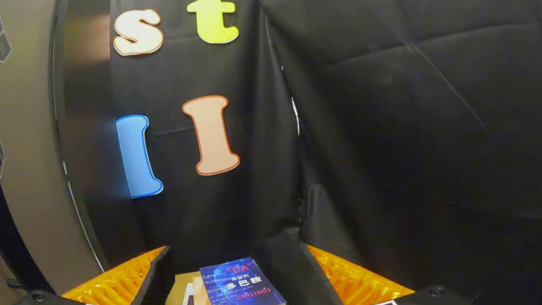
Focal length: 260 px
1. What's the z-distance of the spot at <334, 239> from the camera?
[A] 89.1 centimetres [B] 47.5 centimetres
A
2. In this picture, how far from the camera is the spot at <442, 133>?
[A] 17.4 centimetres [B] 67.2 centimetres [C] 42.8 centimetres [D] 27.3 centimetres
C
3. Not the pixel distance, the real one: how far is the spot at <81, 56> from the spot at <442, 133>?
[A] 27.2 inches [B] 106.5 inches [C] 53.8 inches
A
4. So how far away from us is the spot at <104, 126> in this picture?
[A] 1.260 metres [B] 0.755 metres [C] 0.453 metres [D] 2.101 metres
C
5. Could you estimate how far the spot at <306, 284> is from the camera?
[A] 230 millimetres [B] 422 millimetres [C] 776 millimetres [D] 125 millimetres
D
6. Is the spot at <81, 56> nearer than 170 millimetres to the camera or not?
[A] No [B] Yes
A
